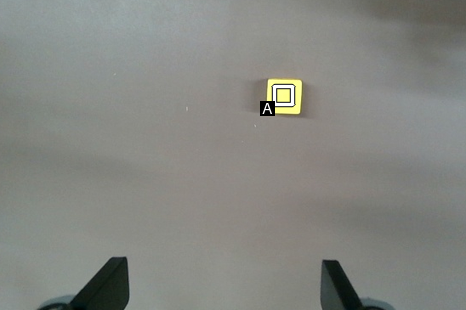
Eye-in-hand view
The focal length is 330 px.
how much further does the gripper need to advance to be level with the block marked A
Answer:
0.325 m
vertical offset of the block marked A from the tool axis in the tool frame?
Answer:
up 0.099 m
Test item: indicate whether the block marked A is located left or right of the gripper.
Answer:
right
